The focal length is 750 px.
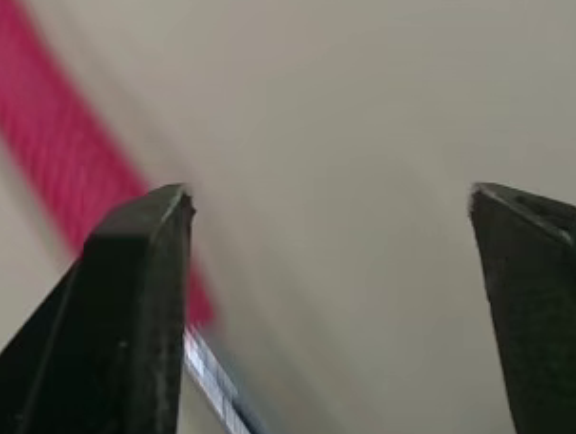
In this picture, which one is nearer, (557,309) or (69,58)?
(557,309)

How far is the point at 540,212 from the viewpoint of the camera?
0.083 metres

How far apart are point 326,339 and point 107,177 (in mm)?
59

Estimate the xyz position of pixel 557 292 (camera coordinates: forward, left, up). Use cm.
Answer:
(7.6, -2.7, -0.7)

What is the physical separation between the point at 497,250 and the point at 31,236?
0.368ft

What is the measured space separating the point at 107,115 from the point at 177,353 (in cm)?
10.2

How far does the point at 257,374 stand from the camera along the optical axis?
0.165 metres

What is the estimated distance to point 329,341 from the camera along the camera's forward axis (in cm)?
16.6

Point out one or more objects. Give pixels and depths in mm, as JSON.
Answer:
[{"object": "hammer", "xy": [29, 107], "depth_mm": 160}]

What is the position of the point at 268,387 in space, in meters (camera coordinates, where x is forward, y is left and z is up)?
(0.164, 0.004, -0.036)

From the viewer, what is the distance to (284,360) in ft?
0.543

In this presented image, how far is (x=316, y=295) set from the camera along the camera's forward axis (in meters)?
0.168

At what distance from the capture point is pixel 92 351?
0.065m

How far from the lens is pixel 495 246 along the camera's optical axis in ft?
0.310

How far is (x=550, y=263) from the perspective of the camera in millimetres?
78

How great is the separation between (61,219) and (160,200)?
7.7 cm

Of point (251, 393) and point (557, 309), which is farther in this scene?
point (251, 393)
